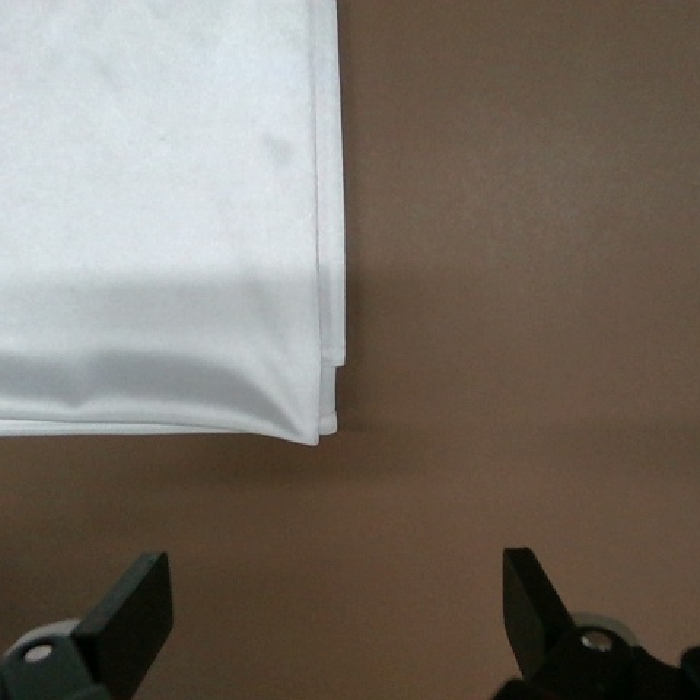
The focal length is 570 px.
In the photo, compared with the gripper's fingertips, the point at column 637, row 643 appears lower.
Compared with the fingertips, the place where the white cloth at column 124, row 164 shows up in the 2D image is higher.
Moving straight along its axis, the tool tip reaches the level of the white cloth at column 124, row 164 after 14.4 cm.
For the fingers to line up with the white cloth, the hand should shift 11.7 cm left.
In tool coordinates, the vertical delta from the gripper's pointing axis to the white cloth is 14.1 cm up.
